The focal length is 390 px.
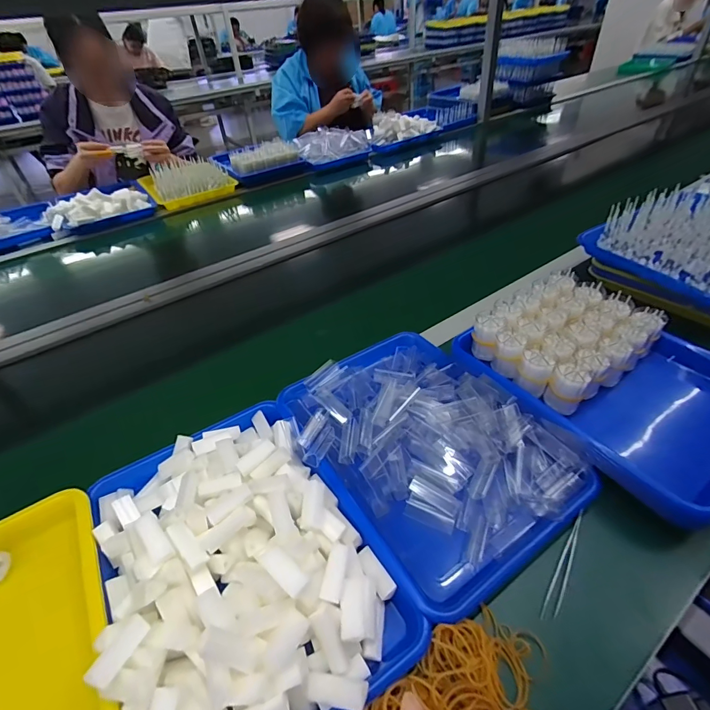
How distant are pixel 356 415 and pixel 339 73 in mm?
1945

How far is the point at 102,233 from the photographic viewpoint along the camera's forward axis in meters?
1.169

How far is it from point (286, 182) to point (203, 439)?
121.0 centimetres

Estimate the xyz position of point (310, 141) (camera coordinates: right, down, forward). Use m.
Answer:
(-0.169, -0.820, 1.508)

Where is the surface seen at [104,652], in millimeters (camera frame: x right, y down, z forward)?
(-190, 225, 298)

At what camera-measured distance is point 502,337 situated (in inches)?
20.23

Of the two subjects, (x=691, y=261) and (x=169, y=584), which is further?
(x=691, y=261)

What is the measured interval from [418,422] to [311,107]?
72.42 inches

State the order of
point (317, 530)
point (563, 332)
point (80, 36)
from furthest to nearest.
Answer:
point (80, 36) > point (563, 332) > point (317, 530)

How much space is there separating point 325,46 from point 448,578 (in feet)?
7.042

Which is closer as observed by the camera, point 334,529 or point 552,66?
point 334,529

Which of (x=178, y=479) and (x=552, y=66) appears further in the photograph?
(x=552, y=66)

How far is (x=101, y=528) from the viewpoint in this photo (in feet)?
1.345

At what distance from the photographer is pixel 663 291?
626 mm

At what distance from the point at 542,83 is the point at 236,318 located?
2.100m

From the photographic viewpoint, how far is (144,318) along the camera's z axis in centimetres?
129.6

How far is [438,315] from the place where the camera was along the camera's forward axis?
4.701 ft

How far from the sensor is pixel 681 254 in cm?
65.2

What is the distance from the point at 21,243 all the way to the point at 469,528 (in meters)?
1.318

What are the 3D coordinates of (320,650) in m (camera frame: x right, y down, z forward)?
(-0.029, 0.246, 0.327)

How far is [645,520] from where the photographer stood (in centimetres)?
41.5

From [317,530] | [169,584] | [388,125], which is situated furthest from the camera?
[388,125]

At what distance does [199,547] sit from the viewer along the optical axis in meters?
0.361
